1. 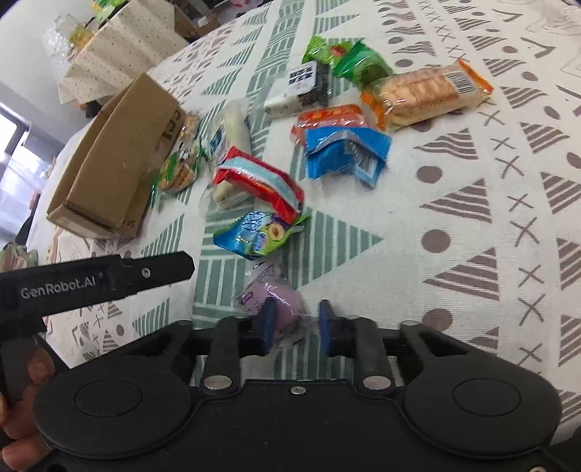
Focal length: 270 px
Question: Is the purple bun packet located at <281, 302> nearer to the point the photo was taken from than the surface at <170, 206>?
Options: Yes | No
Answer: Yes

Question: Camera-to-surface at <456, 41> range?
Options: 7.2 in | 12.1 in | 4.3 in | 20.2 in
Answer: 7.2 in

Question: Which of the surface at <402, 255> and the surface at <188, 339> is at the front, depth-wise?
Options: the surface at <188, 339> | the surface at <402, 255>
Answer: the surface at <188, 339>

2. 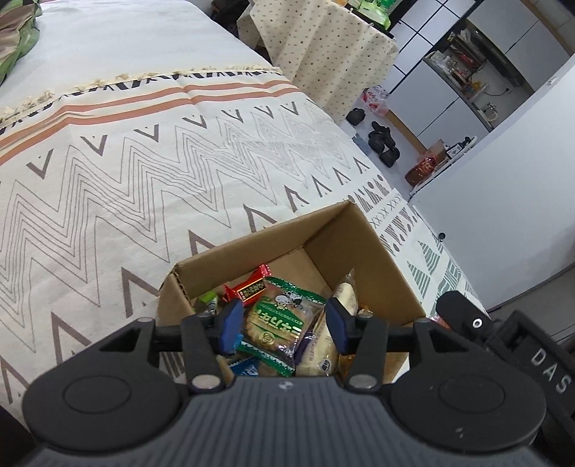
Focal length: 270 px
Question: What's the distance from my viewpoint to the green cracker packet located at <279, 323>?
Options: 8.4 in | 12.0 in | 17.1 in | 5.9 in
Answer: 8.4 in

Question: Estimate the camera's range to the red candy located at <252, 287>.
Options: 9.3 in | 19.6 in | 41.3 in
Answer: 9.3 in

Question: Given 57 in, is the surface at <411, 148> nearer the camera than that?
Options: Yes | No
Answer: No

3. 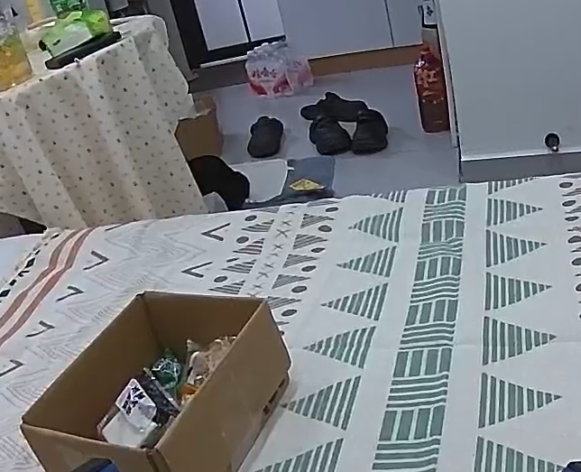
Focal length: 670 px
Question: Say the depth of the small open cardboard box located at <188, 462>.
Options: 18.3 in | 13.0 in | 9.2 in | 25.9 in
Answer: 18.3 in

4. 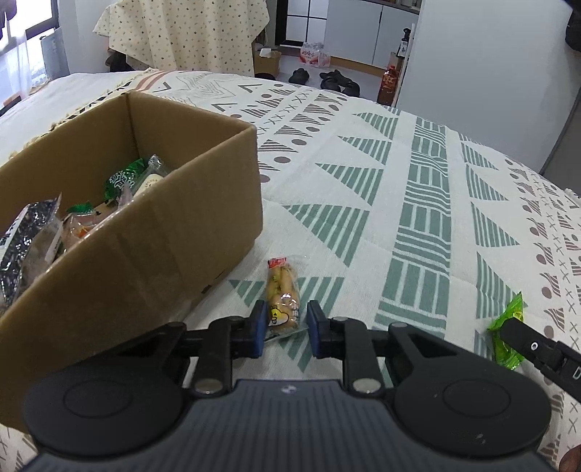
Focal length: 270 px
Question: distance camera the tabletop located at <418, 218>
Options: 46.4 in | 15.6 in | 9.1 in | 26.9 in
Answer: 9.1 in

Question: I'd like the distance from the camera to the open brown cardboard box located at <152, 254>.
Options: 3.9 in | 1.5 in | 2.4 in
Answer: 3.9 in

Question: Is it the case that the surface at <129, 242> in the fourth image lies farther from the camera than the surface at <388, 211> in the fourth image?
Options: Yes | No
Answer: No

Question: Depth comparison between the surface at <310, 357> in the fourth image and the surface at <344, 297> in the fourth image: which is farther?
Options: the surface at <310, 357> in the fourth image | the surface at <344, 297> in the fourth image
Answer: the surface at <344, 297> in the fourth image

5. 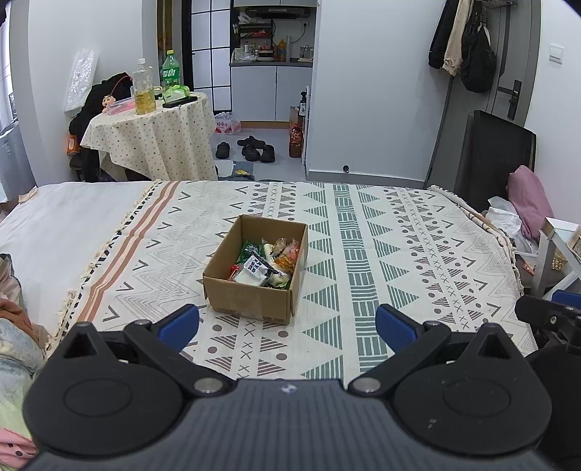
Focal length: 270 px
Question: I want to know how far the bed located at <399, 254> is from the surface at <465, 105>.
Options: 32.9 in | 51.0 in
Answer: 51.0 in

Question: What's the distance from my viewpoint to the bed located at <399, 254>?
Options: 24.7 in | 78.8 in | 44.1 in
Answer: 24.7 in

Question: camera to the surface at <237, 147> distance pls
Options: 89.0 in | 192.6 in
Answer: 89.0 in

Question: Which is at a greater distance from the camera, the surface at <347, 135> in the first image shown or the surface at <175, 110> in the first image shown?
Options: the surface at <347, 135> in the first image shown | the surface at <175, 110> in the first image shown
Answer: the surface at <175, 110> in the first image shown

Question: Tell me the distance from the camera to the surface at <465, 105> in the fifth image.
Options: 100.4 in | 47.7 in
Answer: 47.7 in

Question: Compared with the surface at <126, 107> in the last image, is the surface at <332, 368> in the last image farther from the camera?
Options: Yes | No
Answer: No

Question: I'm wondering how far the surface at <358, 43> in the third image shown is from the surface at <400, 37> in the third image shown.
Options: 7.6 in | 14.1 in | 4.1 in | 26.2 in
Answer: 7.6 in

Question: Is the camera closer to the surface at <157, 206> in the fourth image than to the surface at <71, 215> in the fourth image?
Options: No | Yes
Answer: Yes

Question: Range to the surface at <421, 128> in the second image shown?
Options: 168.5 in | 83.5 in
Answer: 83.5 in

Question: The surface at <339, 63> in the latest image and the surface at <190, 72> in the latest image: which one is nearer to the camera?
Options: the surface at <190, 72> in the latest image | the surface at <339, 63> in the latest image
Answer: the surface at <339, 63> in the latest image

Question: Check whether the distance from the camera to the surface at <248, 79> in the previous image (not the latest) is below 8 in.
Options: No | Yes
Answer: No

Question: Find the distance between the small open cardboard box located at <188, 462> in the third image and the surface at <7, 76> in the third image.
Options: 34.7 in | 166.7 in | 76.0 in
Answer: 34.7 in

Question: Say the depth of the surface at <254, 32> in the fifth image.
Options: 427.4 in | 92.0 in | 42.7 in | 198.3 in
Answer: 92.0 in

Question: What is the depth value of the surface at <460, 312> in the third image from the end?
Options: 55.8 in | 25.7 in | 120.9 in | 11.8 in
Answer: 25.7 in

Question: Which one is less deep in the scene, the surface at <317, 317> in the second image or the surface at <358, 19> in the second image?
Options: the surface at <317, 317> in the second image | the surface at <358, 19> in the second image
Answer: the surface at <317, 317> in the second image

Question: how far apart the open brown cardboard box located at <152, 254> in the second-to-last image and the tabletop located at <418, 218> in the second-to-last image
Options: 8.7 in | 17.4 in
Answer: 8.7 in

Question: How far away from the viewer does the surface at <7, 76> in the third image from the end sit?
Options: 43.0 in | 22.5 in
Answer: 43.0 in

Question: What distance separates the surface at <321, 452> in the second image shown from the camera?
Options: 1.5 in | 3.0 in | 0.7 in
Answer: 1.5 in

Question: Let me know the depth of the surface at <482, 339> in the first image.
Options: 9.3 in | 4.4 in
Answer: 4.4 in

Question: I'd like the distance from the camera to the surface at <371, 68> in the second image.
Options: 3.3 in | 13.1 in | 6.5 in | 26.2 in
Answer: 26.2 in

